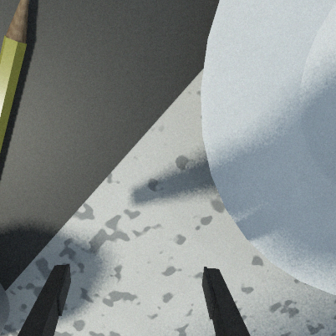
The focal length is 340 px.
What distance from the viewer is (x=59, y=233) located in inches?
6.25

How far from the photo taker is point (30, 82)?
0.13 m

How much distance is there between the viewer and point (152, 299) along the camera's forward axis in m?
0.17

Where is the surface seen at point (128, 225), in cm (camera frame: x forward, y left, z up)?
(15.9, 1.9, -2.7)

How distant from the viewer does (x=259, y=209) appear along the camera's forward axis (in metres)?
0.14

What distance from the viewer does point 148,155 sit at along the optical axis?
0.15 m

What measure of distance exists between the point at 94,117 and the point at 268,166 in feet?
0.24

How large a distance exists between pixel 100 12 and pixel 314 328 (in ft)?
0.61

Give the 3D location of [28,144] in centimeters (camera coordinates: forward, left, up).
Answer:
(14.1, 6.0, 1.0)

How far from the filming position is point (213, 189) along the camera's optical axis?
0.508 ft

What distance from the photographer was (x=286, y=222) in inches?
5.71

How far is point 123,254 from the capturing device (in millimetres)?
165

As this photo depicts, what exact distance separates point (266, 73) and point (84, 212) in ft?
0.32

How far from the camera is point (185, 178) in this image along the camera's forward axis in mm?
152

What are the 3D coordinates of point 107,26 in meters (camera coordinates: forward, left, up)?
(0.127, 0.023, 0.054)
